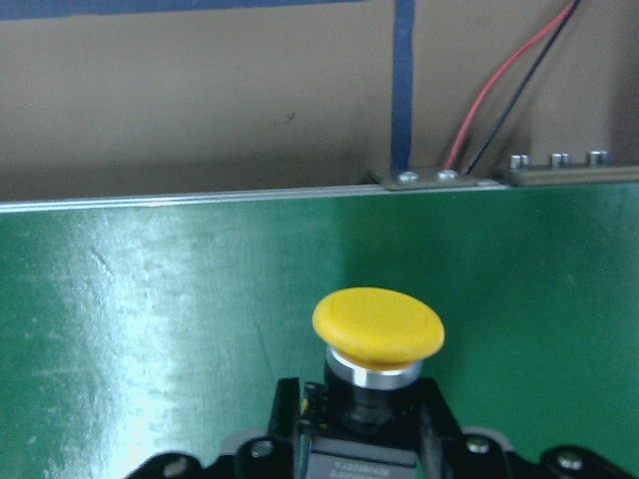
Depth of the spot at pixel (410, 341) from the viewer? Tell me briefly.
Roughly 0.140 metres.
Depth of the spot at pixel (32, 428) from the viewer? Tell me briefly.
Roughly 0.205 metres.
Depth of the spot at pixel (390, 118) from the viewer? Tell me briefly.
Roughly 0.233 metres.
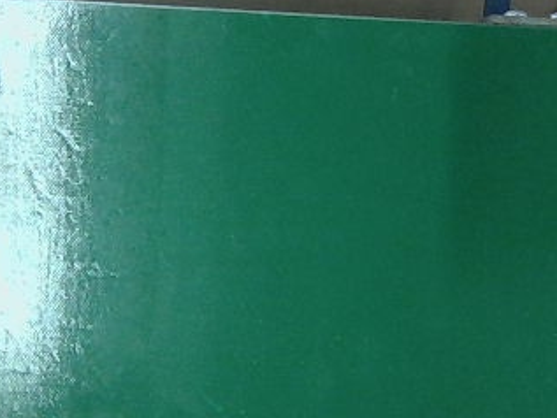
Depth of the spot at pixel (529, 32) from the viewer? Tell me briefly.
Roughly 0.247 metres.
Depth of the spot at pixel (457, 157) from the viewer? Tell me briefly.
Roughly 0.256 metres.
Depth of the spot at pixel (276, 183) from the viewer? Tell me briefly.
Roughly 0.263 metres.
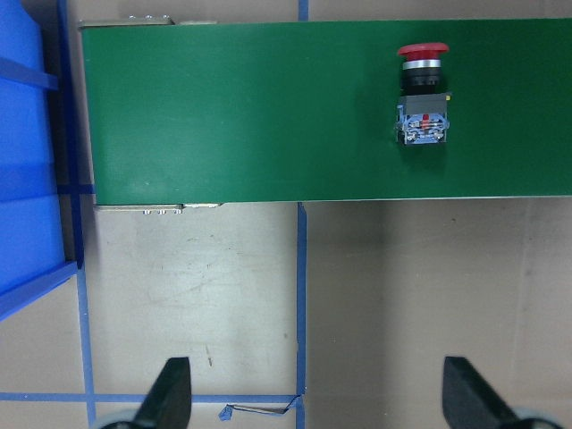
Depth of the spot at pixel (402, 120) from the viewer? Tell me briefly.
Roughly 0.345 metres.
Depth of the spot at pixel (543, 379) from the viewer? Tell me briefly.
Roughly 0.464 metres.
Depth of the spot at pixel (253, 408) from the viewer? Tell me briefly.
Roughly 0.470 metres.
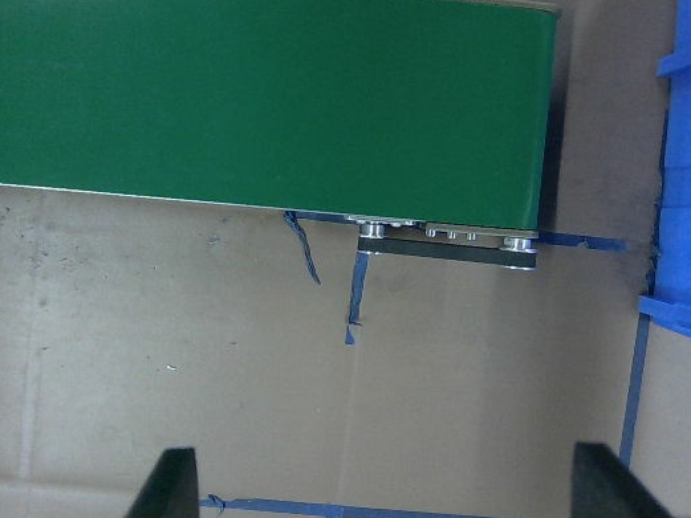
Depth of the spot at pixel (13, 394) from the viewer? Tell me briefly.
Roughly 0.484 metres.
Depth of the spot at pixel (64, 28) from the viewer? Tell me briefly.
Roughly 0.399 metres.
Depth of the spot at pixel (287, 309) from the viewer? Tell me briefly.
Roughly 0.492 metres.
